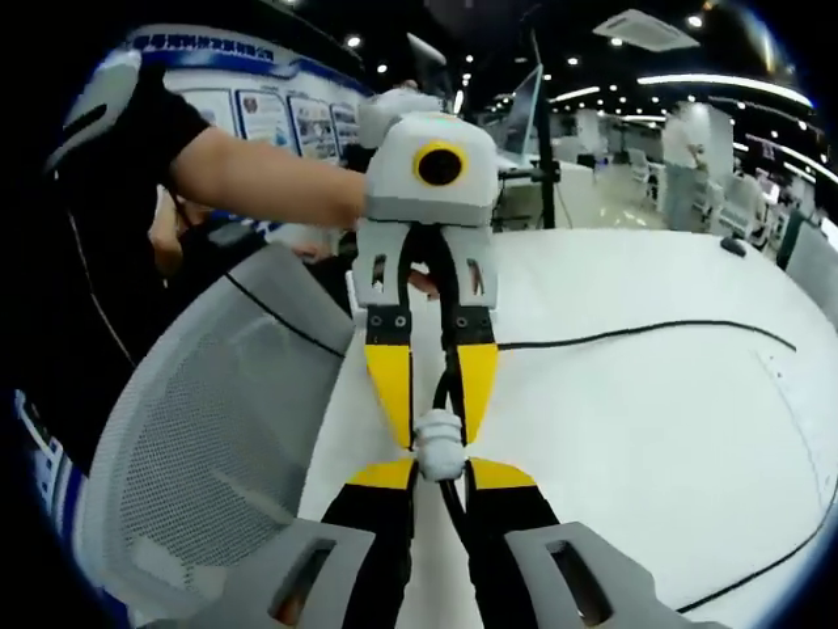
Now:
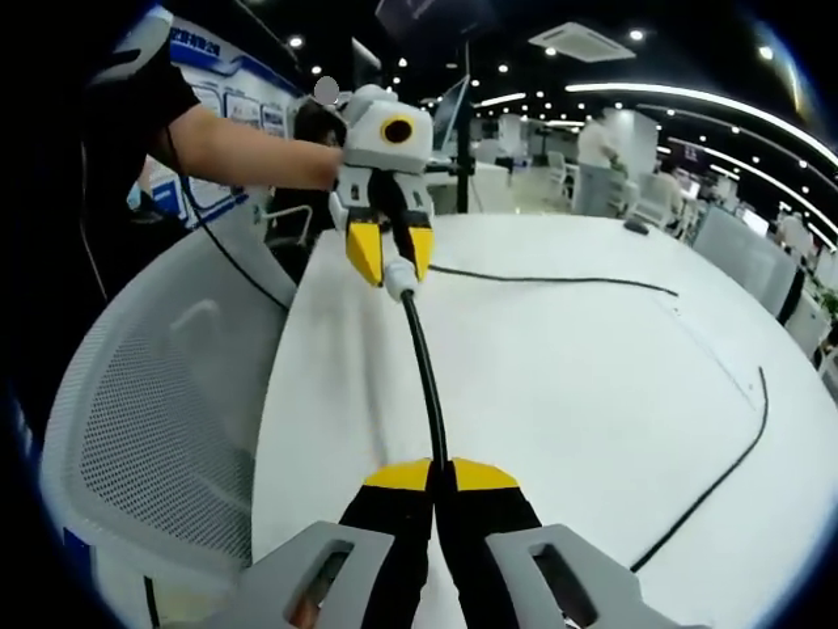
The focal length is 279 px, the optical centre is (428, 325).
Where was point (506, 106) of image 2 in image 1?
[581, 101]
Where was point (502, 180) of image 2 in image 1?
[586, 181]
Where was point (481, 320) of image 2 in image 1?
[559, 404]
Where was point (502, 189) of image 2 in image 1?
[587, 190]
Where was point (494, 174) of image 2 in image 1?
[578, 175]
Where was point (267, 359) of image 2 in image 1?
[308, 420]
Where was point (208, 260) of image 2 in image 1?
[240, 309]
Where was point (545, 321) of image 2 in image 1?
[636, 408]
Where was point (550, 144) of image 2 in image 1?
[629, 140]
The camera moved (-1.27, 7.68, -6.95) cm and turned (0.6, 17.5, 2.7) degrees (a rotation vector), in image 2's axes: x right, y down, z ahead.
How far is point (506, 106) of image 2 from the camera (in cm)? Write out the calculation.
Match in image 1: (581, 101)
Lens distortion: too large to triangulate
Depth by eye ≈ 403.8 cm
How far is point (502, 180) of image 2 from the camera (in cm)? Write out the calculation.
Match in image 1: (586, 181)
Lens distortion: too large to triangulate
Depth by eye ≈ 176.8 cm
